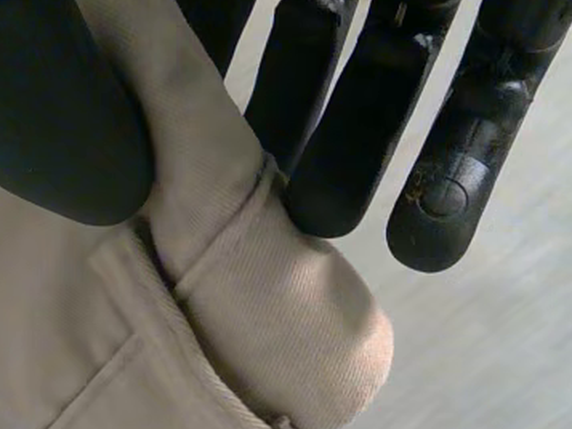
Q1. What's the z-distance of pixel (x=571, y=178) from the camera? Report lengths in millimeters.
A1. approximately 604 mm

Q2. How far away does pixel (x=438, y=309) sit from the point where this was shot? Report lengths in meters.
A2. approximately 0.562 m

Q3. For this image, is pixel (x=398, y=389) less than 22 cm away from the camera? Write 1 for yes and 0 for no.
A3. 0

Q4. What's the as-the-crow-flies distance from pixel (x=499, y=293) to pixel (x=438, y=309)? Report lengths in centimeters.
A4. approximately 5.8 cm

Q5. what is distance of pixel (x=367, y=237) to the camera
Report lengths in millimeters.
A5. approximately 569 mm

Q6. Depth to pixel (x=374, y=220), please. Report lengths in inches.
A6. approximately 22.5 in

